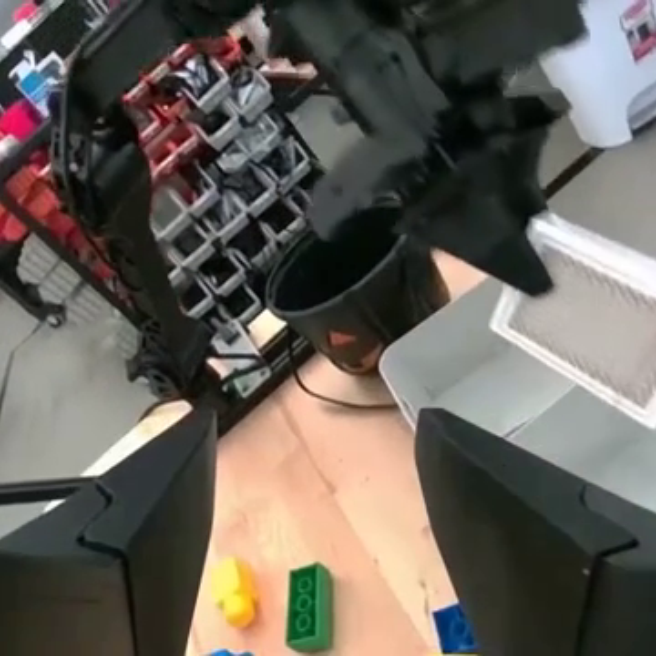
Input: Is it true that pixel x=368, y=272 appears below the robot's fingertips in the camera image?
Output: No.
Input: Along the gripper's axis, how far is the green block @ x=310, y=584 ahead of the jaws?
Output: 294 millimeters or so.
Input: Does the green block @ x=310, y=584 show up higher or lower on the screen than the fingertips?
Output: In the photo, the green block @ x=310, y=584 appears lower than the fingertips.
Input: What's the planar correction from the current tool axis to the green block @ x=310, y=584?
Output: The gripper should go 33 millimeters right and 317 millimeters down.
